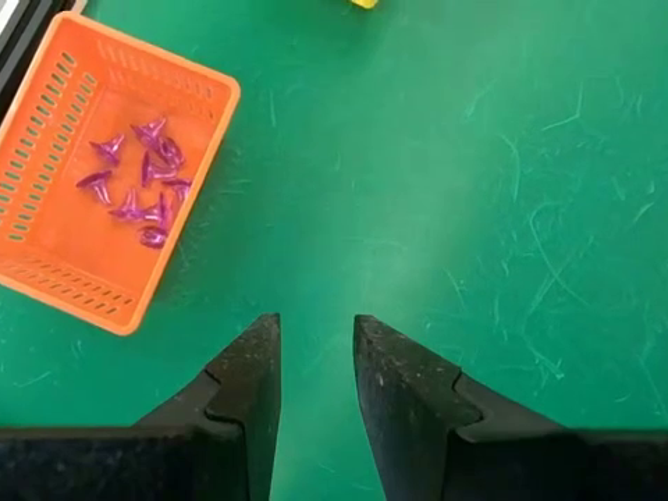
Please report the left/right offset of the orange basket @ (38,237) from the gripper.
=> 16.7 centimetres left.
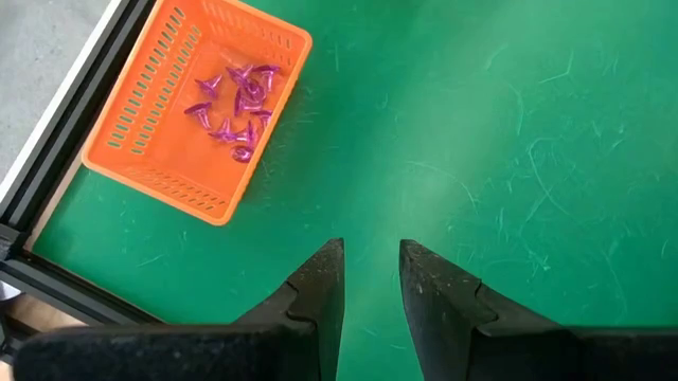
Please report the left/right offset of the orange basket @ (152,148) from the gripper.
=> 17.1 centimetres left.
